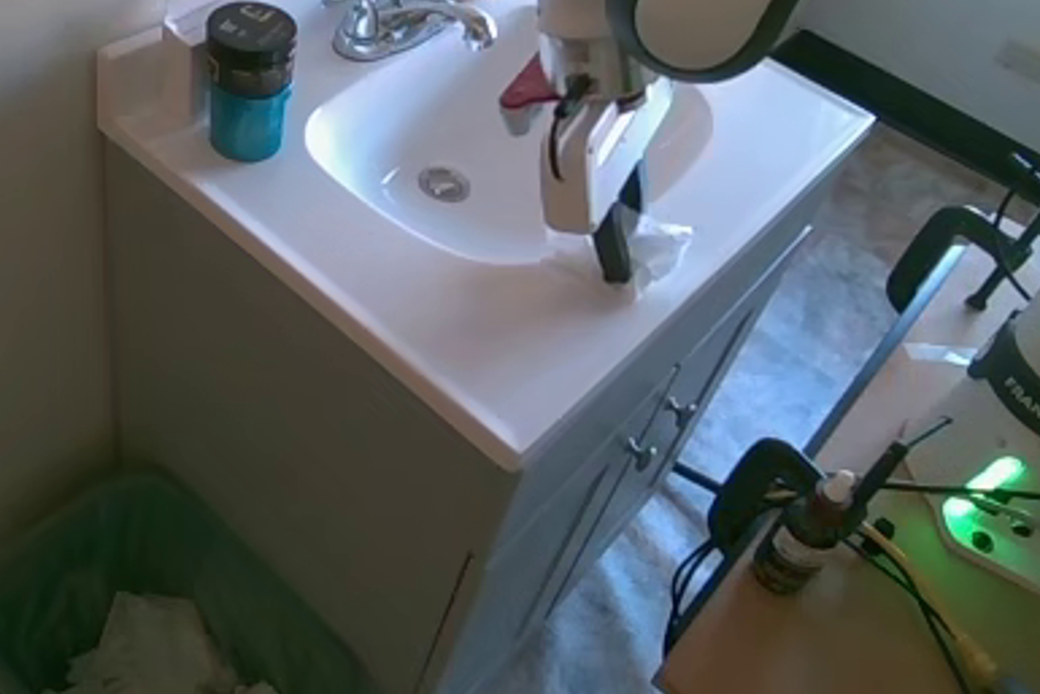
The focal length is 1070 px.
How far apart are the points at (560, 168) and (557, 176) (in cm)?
0.7
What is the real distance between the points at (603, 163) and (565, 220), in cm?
4.8
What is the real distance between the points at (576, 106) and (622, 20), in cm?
10.9
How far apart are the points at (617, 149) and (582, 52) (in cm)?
8.1
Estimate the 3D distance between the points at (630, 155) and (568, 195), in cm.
8.7
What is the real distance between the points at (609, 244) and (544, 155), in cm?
12.9
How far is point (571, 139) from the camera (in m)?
0.71
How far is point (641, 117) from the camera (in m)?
0.80
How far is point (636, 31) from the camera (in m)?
0.61
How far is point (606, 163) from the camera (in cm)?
74.3
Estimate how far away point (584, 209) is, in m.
0.72
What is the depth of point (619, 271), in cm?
83.1
